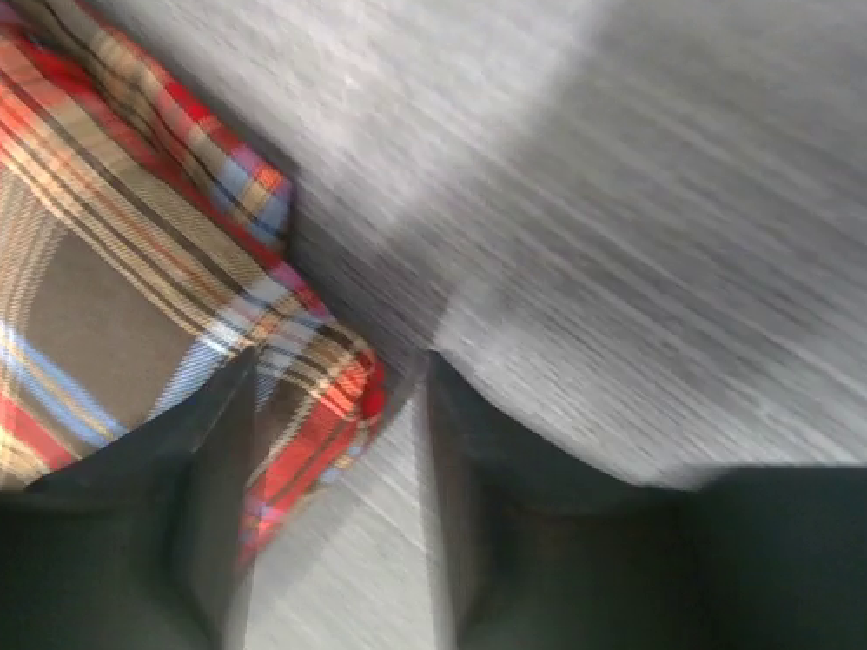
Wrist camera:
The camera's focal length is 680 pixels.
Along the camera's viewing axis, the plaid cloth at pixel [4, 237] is 17.7 cm out.
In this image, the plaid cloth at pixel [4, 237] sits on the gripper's left.
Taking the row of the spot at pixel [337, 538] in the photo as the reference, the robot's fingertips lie above it.
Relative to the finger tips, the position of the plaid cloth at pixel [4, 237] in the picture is higher.
